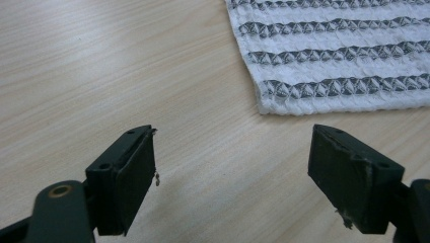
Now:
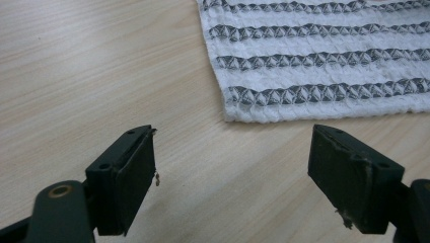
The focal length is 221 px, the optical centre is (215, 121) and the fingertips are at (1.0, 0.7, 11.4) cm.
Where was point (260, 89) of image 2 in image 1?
[293, 82]
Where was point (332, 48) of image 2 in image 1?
[362, 42]
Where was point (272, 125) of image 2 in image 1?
[306, 117]
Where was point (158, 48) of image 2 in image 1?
[191, 45]
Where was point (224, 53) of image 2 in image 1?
[255, 49]
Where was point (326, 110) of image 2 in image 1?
[359, 103]
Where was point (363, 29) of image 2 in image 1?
[393, 23]
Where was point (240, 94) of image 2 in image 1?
[275, 87]
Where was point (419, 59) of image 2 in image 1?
out of view
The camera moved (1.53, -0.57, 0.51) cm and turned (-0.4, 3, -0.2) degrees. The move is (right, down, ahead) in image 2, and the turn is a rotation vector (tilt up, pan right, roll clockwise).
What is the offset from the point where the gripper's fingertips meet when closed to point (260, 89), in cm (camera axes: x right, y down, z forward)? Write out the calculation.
Same point in image 1: (293, 82)
Lens distortion: small
Without the rotation = (293, 82) rotated by (0.4, -3, 0.2) degrees = (280, 81)
Shift in x = 280 - 260 = 20 px
Pixels from centre = 280 - 215 = 65 px
Depth = (focal length * move right - pixels from centre * move ahead) / shift = (221 * 1.53 - 65 * 0.51) / 20 = (338.13 - 33.15) / 20 = 304.98 / 20 = 15.2 cm
Right of the camera = (x - centre x) * depth / focal length = (260 - 215) * 15.2 / 221 = 3.1 cm
Down from the camera = (y - centre y) * depth / focal length = (89 - 121) * 15.2 / 221 = -2.2 cm
From the fingertips = (right, down, depth) - fingertips = (3.1, -2.2, 15.2) - (1.0, 0.7, 11.4) = (2.1, -2.9, 3.8) cm
Between the fingers? no
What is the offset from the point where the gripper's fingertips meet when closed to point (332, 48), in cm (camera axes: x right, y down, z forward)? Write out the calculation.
Same point in image 1: (362, 42)
Lens distortion: small
Without the rotation = (362, 42) rotated by (0.4, -3, 0.2) degrees = (346, 43)
Shift in x = 346 - 332 = 14 px
Pixels from centre = 346 - 215 = 131 px
Depth = (focal length * move right - pixels from centre * move ahead) / shift = (221 * 1.53 - 131 * 0.51) / 14 = (338.13 - 66.81) / 14 = 271.32 / 14 = 19.4 cm
Right of the camera ~ 10.4 cm
Down from the camera ~ -6.5 cm
From the fingertips = (right, down, depth) - fingertips = (10.4, -6.5, 19.4) - (1.0, 0.7, 11.4) = (9.4, -7.2, 8.0) cm
Between the fingers? no
